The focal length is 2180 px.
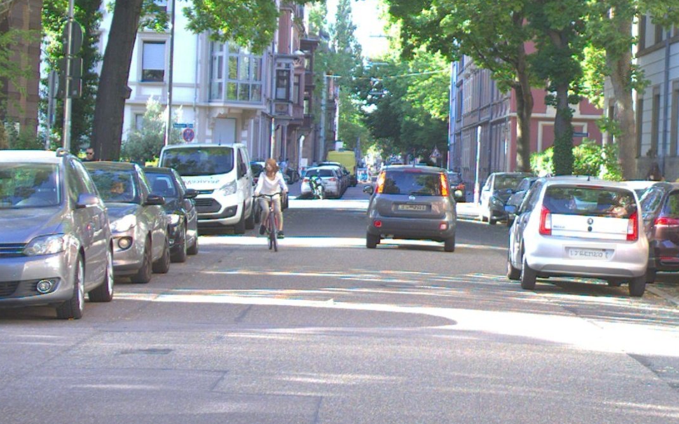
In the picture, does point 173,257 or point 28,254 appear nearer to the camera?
point 28,254

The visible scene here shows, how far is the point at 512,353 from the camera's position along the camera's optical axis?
57.4ft

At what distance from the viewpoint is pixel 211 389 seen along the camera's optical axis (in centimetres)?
1382

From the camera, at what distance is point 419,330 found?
19650 millimetres

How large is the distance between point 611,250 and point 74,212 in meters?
9.76

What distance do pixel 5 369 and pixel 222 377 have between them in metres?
1.51

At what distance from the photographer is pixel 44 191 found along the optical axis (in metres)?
22.7

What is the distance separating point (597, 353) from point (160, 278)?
367 inches

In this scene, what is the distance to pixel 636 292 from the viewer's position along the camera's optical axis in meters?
28.6

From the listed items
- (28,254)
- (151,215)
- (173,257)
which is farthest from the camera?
(173,257)

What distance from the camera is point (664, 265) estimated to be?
31064 millimetres

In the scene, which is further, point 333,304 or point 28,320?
point 333,304

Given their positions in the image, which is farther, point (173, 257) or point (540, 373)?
point (173, 257)

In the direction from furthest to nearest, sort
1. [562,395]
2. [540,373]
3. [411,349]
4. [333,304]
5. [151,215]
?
[151,215] → [333,304] → [411,349] → [540,373] → [562,395]

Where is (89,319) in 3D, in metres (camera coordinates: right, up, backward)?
(-2.26, -0.96, -19.79)

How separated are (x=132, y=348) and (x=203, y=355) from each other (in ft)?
3.05

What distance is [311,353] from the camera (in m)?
16.7

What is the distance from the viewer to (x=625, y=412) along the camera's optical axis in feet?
45.4

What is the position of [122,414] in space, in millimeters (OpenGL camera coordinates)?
(-1249, -1155, -12585)

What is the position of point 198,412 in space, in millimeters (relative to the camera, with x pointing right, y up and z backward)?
(-820, -1156, -12659)

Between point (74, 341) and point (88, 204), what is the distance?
3.33 m

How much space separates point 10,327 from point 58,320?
3.14ft

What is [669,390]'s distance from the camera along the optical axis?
51.0ft
